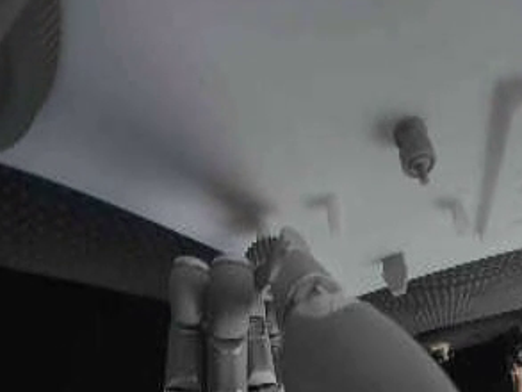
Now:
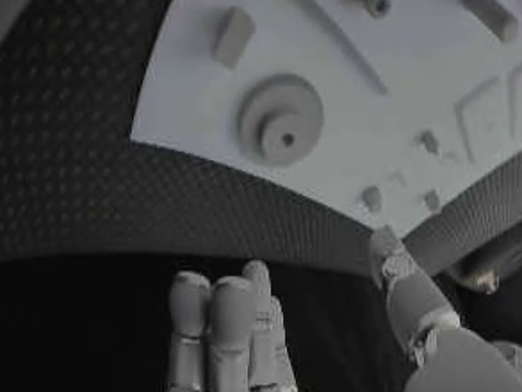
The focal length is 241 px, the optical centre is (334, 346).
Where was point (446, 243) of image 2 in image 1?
[404, 317]
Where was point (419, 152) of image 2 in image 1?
[385, 170]
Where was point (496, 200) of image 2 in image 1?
[482, 290]
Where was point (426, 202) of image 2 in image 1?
[384, 267]
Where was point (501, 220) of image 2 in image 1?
[478, 310]
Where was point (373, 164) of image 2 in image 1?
[265, 163]
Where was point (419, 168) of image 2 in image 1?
[380, 206]
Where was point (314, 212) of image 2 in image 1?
[159, 236]
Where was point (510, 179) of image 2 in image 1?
[511, 272]
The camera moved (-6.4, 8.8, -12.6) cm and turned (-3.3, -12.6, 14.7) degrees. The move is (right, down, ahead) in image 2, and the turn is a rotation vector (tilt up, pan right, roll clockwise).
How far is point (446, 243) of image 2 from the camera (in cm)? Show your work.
Match in image 1: (404, 317)
Lens distortion: too large to triangulate
Depth by eye ≈ 52.0 cm
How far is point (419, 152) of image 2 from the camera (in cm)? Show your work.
Match in image 1: (385, 170)
Lens distortion: too large to triangulate
Depth by eye ≈ 21.8 cm
